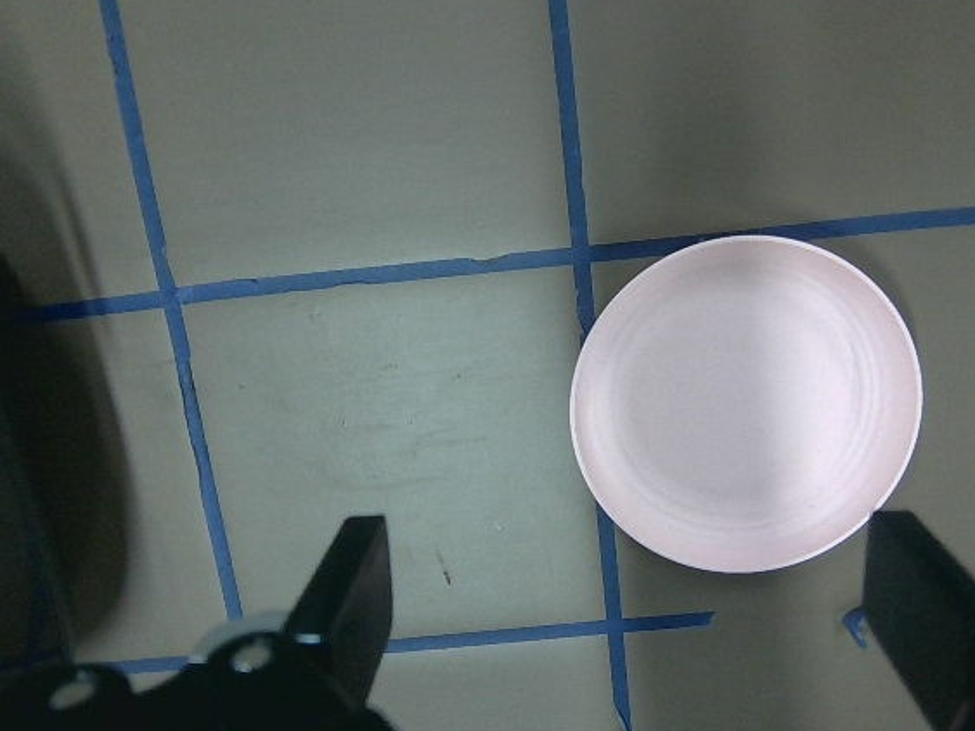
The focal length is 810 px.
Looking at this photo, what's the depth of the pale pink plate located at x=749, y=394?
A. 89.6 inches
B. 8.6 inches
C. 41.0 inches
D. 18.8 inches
D.
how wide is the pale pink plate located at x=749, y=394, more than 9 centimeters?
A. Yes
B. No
A.
